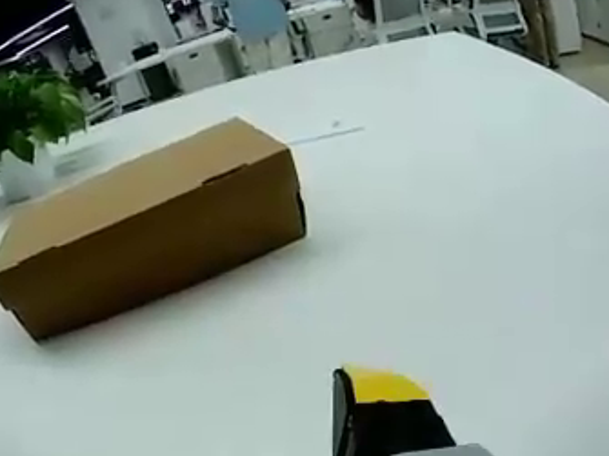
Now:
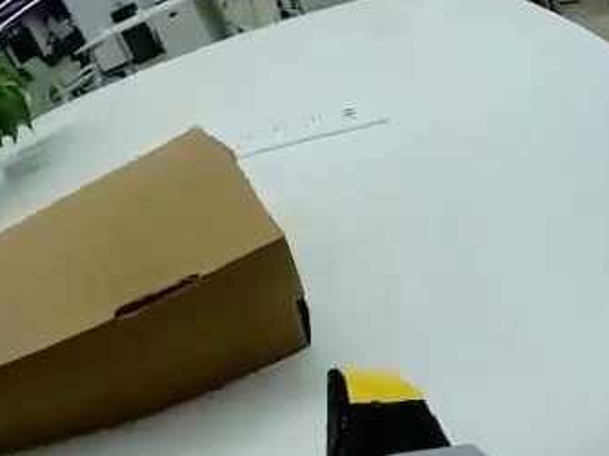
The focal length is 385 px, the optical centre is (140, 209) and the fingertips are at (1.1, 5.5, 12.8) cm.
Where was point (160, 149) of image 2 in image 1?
[207, 130]
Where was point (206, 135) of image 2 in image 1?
[242, 122]
